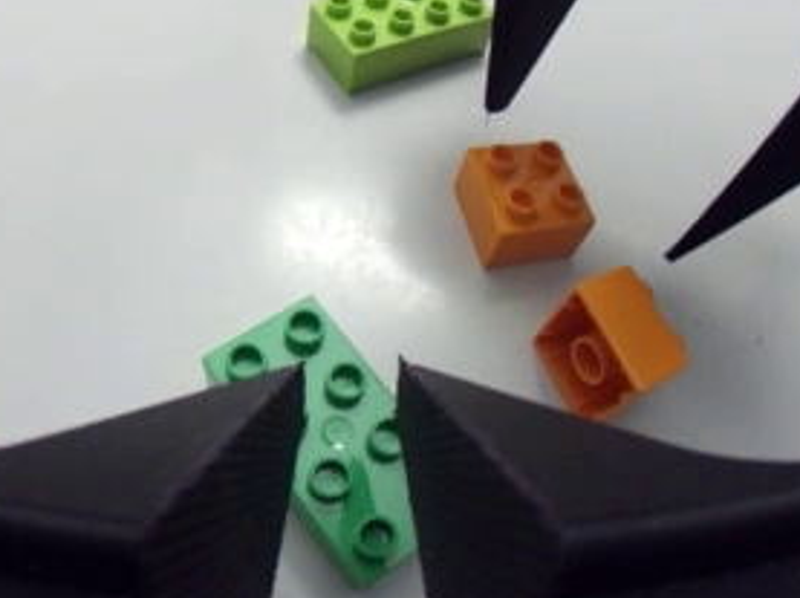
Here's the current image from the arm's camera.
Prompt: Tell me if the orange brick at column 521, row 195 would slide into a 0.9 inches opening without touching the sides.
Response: no

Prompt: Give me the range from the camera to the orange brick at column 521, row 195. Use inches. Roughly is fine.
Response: 7

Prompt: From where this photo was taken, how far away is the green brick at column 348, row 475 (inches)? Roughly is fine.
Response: 5

